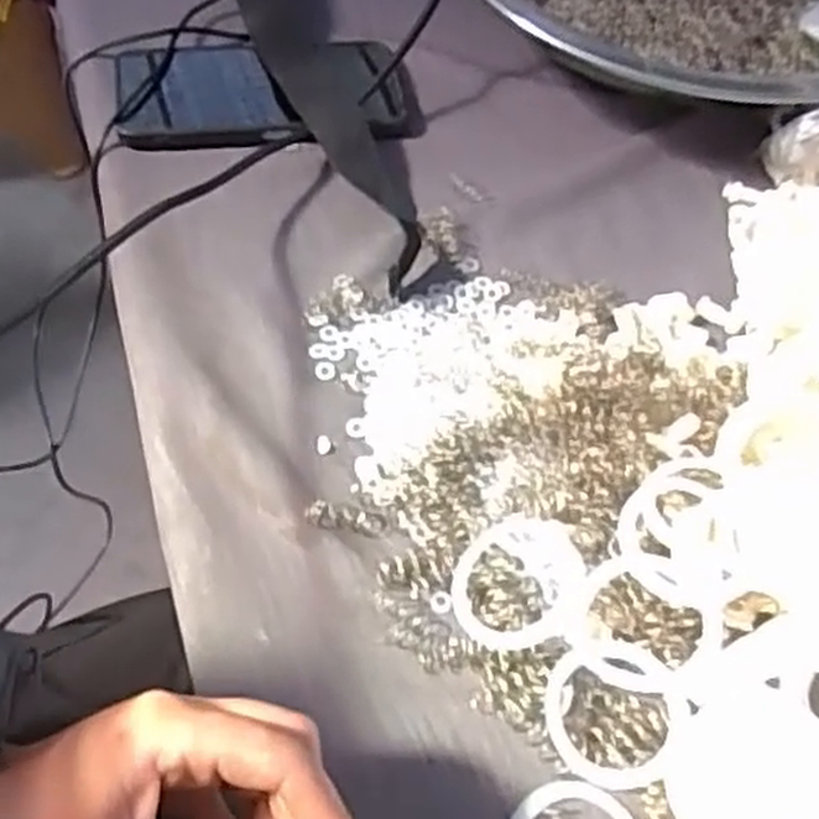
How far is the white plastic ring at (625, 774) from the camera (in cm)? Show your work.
Opposite edges: (618, 642), (618, 791)
Physical span ≈ 5.5 cm
Span in the image = 791 - 642 = 149 px
Focal length ≈ 990 px
Depth = focal length * physical span / span in the image = 990 * 5.5 / 149 = 36.5 cm
